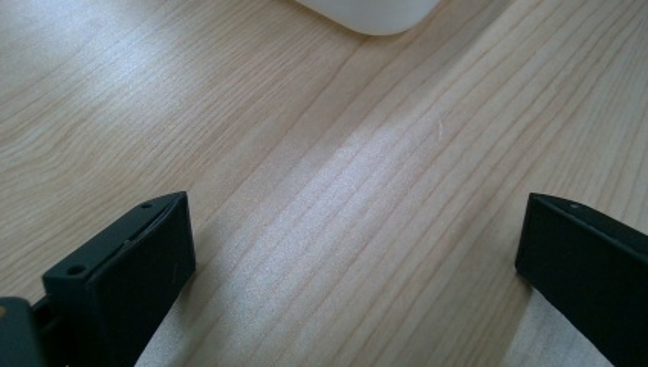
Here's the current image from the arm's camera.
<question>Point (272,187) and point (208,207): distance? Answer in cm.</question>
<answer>2.2 centimeters</answer>
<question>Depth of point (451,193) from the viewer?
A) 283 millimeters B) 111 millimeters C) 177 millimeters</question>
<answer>B</answer>
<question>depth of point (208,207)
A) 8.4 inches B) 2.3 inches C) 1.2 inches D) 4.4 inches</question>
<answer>D</answer>
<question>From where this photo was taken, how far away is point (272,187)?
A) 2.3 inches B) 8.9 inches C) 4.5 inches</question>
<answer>C</answer>
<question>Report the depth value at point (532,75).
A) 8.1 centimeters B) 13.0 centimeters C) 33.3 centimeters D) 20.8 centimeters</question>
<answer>B</answer>
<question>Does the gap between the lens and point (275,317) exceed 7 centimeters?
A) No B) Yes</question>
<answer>B</answer>
